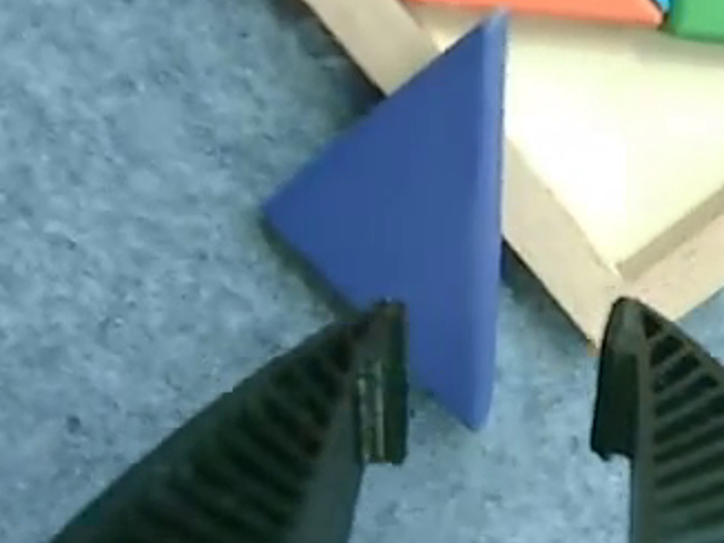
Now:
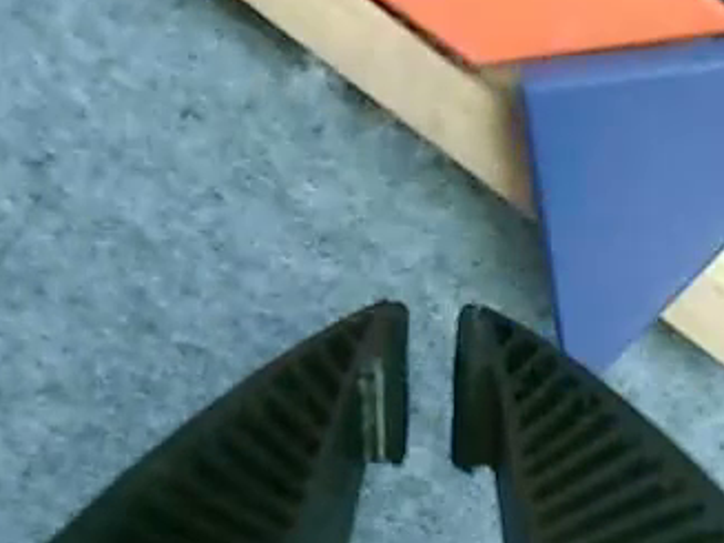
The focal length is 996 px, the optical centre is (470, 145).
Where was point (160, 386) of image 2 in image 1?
[20, 280]
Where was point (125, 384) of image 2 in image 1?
out of view
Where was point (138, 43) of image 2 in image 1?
out of view
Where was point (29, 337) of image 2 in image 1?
out of view
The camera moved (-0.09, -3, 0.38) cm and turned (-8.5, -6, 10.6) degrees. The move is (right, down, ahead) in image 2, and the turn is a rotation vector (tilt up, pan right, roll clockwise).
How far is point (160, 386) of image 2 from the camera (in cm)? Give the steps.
In image 1: (20, 280)
Lens distortion: small
Without the rotation = (20, 280) rotated by (8.5, 6, -10.6) degrees = (162, 197)
Parallax in y = 197 - 386 = -189 px
Pixels from centre = 197 - 145 = 52 px
Depth = (focal length · move down - pixels from centre · move ahead) / parallax = (996 · (-3) - 52 · 0.38) / (-189) = (-2988 - 19.76) / (-189) = -3007.76 / (-189) = 15.9 cm
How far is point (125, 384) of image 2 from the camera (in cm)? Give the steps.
In image 1: out of view, so can't triangulate
Estimated depth ≈ 15.7 cm
